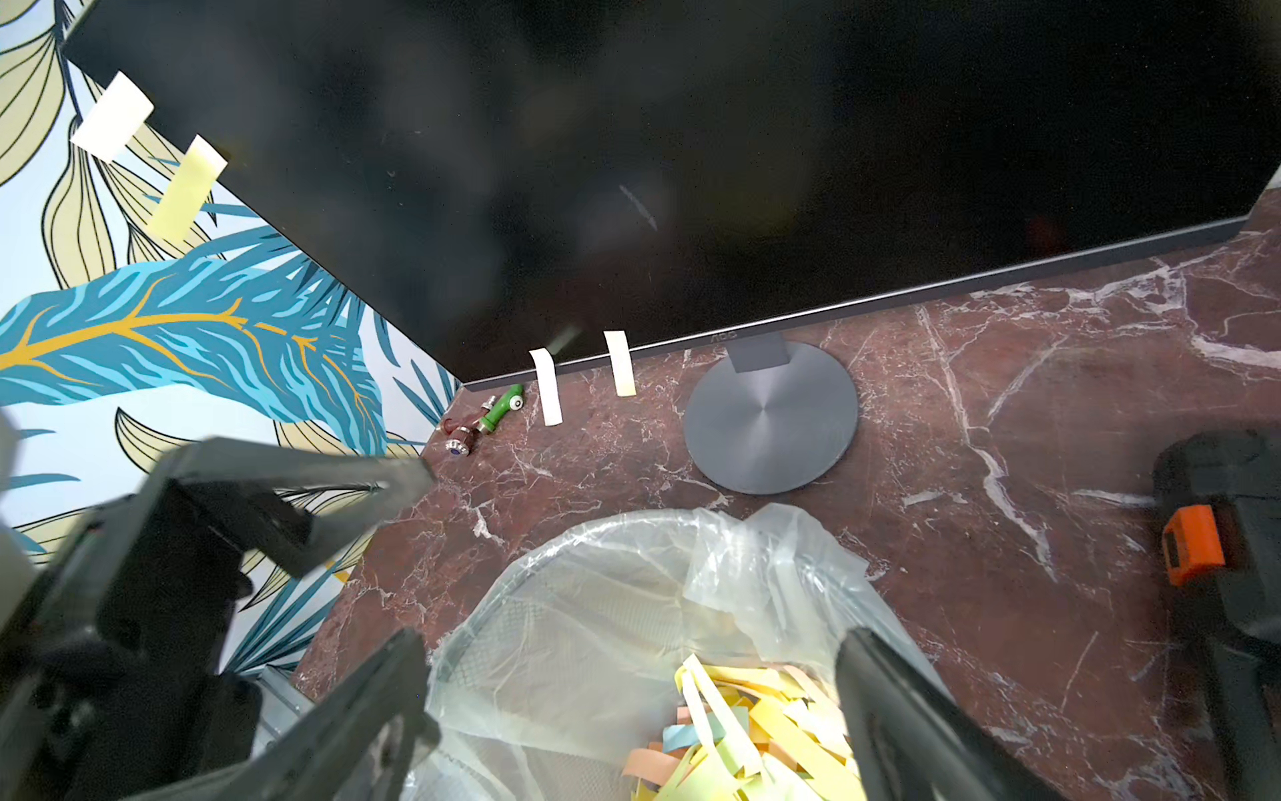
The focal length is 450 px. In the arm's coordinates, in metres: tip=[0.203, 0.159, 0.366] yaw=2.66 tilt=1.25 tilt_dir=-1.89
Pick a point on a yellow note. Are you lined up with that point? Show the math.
Yellow note: at (202, 165)
Where the gripper would land if lowered straight down: (827, 780)
Offset right in the picture ≈ -0.282 m
Offset up in the picture ≈ 0.294 m
Picture right, in the arm's axes = (cos(yaw), sin(yaw)) = (cos(2.66), sin(2.66)) = (-0.886, 0.463)
Picture up, in the arm's axes = (-sin(yaw), cos(yaw)) = (-0.463, -0.886)
Move = offset right × picture right + offset up × picture up = -0.282 × (-0.886, 0.463) + 0.294 × (-0.463, -0.886) = (0.114, -0.391) m
New position = tip + move = (0.203, 0.159) + (0.114, -0.391) = (0.317, -0.232) m
Distance to move = √(0.114² + (-0.391)²) = 0.407 m
Lined up (within 0.02 m)? 0.407 ≥ 0.02, so no
